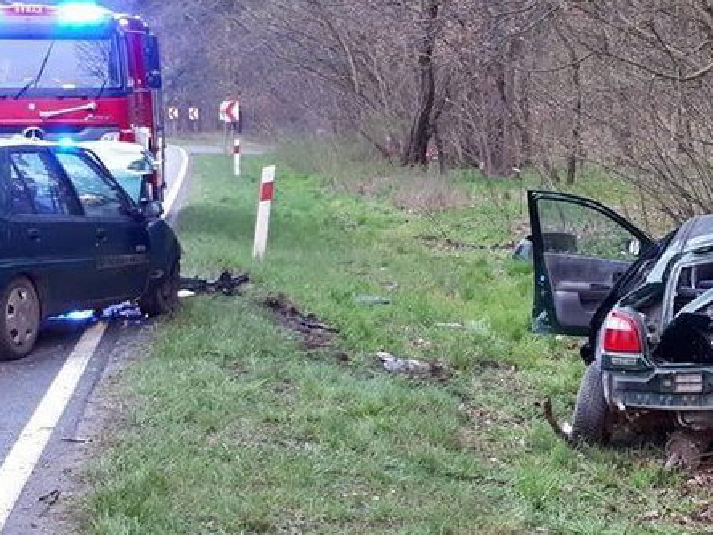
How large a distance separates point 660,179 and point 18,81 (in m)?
7.22

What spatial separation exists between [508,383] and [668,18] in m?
6.35

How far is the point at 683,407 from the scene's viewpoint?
6.00 meters

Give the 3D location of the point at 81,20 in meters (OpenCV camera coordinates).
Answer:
(-3.12, -2.81, 13.68)

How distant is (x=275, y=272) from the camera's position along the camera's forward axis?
12.2 metres

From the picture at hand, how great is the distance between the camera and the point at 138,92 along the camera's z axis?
14431mm

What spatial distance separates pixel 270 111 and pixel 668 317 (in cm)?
3880

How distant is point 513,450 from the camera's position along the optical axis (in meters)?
6.62

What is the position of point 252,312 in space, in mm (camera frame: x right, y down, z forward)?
(-852, 370, 9941)

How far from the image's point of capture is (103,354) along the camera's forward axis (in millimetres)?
8362

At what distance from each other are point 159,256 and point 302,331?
1.32 meters

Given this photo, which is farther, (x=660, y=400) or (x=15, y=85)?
(x=15, y=85)

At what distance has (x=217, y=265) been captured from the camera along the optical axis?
1245 centimetres

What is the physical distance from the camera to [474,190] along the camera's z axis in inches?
867

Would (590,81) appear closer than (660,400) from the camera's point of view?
No

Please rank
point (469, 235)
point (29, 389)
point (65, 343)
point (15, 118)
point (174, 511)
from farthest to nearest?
point (469, 235), point (15, 118), point (65, 343), point (29, 389), point (174, 511)

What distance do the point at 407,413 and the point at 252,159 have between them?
30481 mm

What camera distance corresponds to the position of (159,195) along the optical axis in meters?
15.2

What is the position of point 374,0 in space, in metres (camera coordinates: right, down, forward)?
(0.32, -4.54, 20.30)

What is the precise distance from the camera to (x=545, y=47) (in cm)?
1720

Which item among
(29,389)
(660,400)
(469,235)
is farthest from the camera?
(469,235)

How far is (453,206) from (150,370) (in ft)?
43.2

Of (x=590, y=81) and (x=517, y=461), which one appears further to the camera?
(x=590, y=81)
